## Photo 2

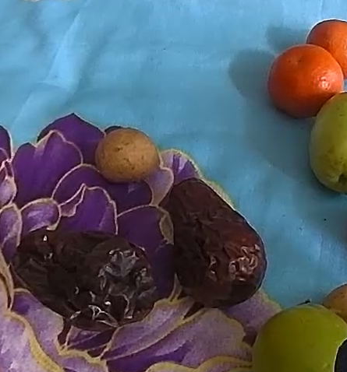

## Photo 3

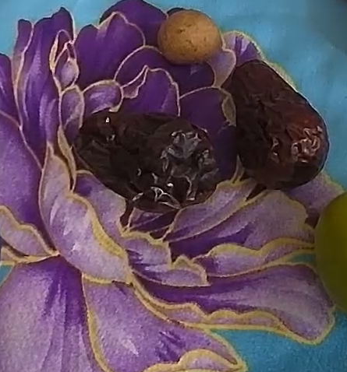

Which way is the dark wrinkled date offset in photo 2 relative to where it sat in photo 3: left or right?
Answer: left
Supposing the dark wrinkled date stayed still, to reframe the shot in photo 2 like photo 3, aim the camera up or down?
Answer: down
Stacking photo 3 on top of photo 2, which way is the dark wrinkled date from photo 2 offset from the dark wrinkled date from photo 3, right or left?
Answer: left
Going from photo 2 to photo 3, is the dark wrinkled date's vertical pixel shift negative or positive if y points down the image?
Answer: negative
